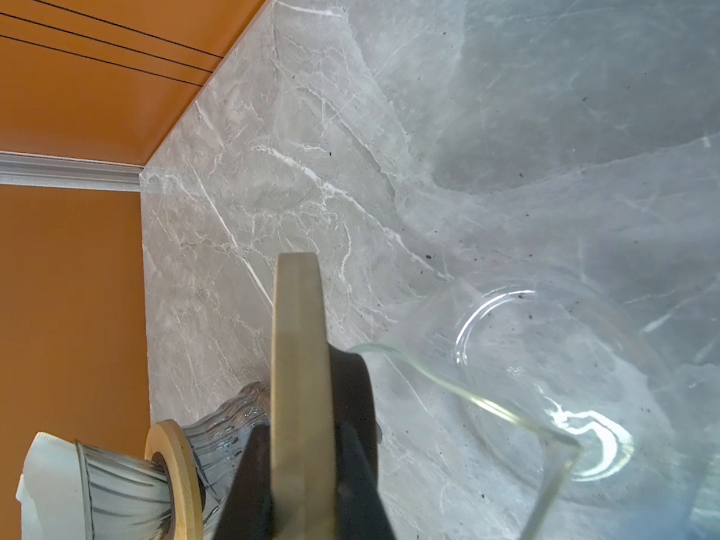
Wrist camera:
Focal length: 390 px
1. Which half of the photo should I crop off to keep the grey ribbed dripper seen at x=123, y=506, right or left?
right
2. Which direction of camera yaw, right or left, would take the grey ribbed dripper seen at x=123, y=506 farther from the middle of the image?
right
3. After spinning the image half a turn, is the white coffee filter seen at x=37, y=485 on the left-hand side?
no
